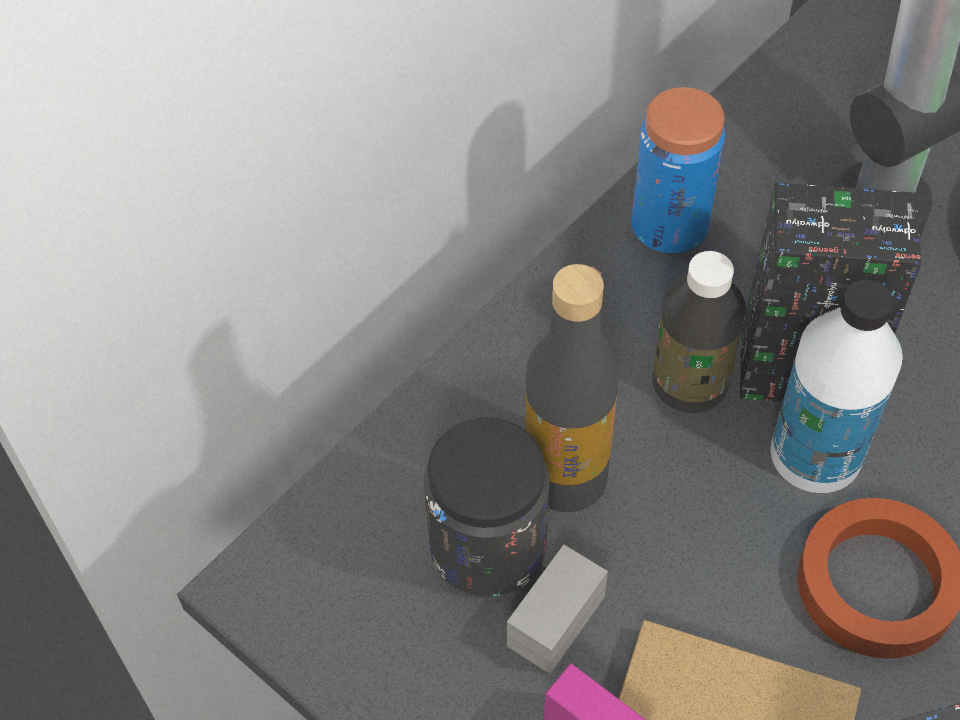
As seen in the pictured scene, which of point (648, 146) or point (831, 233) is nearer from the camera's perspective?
point (831, 233)

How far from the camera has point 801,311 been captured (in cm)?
101.3

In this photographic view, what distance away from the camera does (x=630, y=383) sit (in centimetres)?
112.0

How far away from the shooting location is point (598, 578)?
987 mm

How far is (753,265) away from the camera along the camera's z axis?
118.0 cm

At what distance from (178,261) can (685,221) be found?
384mm

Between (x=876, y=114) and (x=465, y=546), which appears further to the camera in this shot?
(x=876, y=114)

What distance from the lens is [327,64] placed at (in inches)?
42.23

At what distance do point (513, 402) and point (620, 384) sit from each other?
0.268ft

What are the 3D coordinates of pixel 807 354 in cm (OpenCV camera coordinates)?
(21.2, -0.4, 96.7)

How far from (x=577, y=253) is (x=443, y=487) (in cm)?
31.3

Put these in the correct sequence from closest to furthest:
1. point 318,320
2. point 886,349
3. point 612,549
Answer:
point 886,349, point 612,549, point 318,320

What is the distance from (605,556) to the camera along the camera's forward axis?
1.041 metres

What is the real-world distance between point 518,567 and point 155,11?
1.389ft

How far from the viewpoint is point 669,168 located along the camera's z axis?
1099 millimetres

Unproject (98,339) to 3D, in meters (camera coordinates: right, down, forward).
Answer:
(-0.267, -0.014, 1.043)

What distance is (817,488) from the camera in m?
1.061
